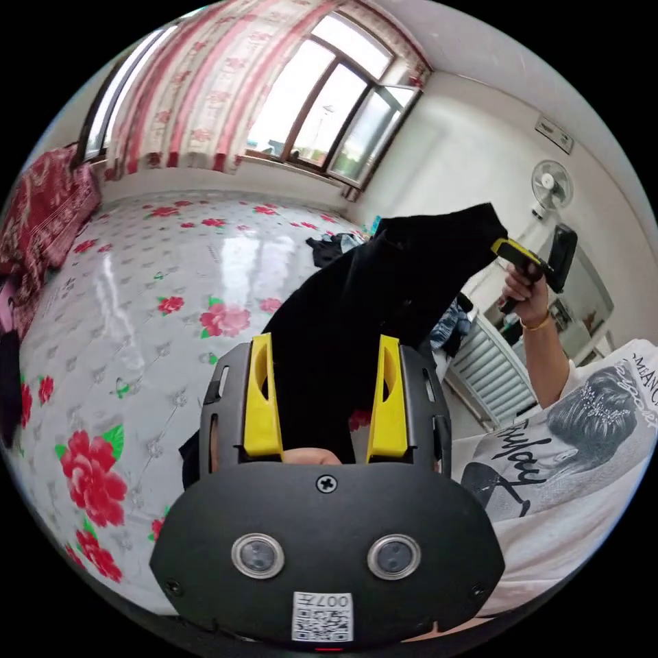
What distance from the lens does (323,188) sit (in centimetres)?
158.9

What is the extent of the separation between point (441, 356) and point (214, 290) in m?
0.88

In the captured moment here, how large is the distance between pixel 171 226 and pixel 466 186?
2170 mm

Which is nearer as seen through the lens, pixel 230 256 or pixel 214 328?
pixel 214 328

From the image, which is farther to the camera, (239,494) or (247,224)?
(247,224)

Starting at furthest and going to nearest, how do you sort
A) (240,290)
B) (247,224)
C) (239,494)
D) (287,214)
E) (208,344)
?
(287,214), (247,224), (240,290), (208,344), (239,494)

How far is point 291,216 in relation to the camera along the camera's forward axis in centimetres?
122.9

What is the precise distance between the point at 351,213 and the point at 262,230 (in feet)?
4.83

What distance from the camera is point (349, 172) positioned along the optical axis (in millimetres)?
1599

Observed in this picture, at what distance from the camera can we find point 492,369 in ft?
5.03

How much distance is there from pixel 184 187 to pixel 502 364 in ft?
10.05

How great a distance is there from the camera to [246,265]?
63.1 cm

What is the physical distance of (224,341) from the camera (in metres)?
0.40

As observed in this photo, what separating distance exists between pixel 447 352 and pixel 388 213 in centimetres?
162.3

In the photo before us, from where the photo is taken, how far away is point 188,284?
18.26 inches

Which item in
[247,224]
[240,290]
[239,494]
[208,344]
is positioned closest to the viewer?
[239,494]

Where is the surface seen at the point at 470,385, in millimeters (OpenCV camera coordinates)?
(1561, 575, 1760)

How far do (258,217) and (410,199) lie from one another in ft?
4.79

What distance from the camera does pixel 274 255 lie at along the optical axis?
75.7cm

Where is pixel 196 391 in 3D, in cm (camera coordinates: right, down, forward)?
(-25.5, 10.8, 30.3)

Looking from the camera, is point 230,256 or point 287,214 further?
point 287,214

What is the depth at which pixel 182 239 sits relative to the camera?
58.9 cm

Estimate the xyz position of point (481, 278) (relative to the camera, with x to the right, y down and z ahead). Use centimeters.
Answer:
(137.1, -50.1, 138.4)
